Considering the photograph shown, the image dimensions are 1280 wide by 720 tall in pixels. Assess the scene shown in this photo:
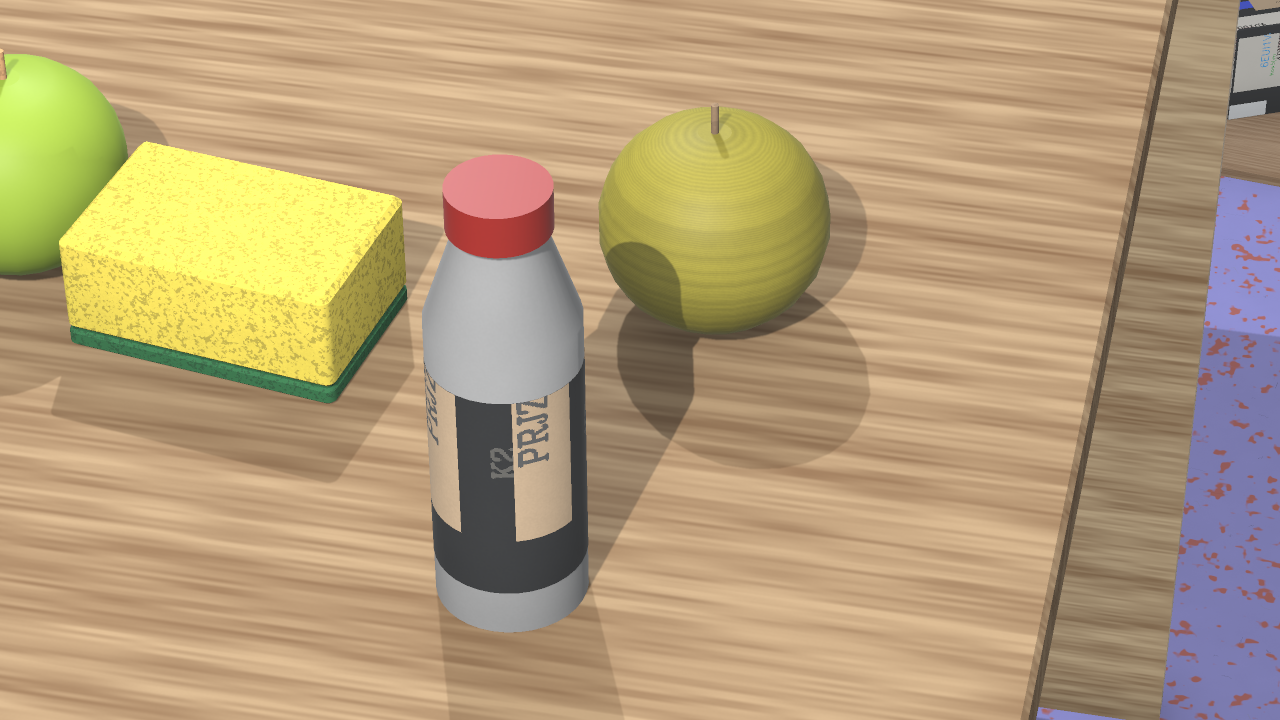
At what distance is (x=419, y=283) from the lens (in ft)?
3.92

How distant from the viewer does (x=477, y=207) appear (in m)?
0.98

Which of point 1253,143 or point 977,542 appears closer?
point 977,542

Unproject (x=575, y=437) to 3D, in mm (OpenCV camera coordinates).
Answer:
(-18, 22, 1032)

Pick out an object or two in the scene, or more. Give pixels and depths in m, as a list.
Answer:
- bottle [505,403]: 1.009 m

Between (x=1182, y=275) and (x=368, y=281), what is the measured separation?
846 millimetres

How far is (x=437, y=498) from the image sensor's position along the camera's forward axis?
104.6cm

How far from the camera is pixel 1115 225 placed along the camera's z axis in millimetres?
1216

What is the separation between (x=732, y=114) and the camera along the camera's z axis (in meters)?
1.15

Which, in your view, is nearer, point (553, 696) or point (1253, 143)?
point (553, 696)

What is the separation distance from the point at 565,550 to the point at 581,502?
0.01m

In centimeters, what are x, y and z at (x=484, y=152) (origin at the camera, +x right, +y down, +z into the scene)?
(-5.3, -7.0, 125.1)

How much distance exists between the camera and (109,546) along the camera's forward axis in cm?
109.2

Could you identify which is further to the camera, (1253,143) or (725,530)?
(1253,143)

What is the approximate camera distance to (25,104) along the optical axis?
116.0 cm

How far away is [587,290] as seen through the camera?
1.19m

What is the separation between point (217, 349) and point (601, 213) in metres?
0.13

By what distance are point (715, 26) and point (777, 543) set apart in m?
0.28
